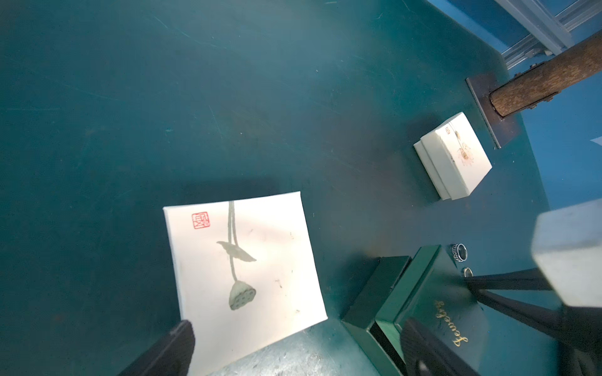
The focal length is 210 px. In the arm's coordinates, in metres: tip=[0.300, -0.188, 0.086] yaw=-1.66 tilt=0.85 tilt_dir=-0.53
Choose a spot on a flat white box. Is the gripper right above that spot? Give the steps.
Flat white box: at (244, 260)
Where the gripper would land: (270, 303)
Gap right in the image ~ -0.018 m
Gap up in the image ~ 0.023 m
Image right, in the arm's axes = (cos(yaw), sin(yaw)) = (cos(-1.66), sin(-1.66)) = (-0.089, -0.996)
Image up, in the arm's axes = (-sin(yaw), cos(yaw)) = (0.996, -0.089)
Move = gap right * image right + gap up * image up = -0.018 * (-0.089, -0.996) + 0.023 * (0.996, -0.089) = (0.025, 0.016) m
Target = tip + move = (0.300, -0.188) + (0.025, 0.016) = (0.325, -0.172) m
Distance to move = sqrt(0.025**2 + 0.016**2) = 0.030 m
Lined up (within 0.02 m)? 0.030 >= 0.02, so no
